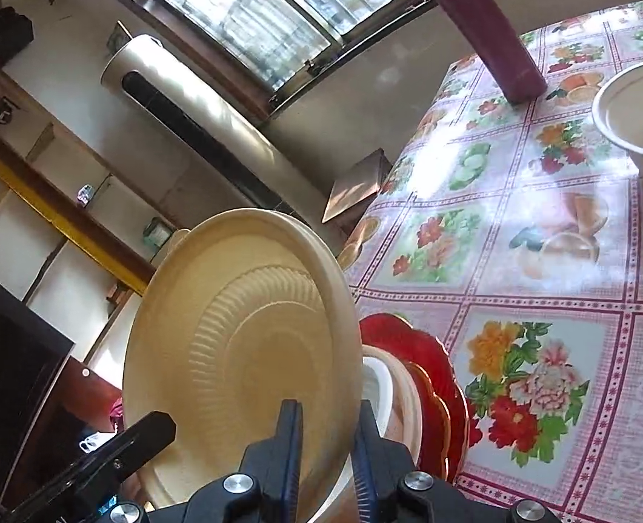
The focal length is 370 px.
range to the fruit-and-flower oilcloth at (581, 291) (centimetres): 19.3
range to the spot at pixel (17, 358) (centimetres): 134.2
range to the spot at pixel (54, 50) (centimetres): 155.8
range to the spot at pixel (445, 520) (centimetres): 5.7
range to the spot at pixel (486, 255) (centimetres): 27.9
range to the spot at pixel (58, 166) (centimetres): 162.5
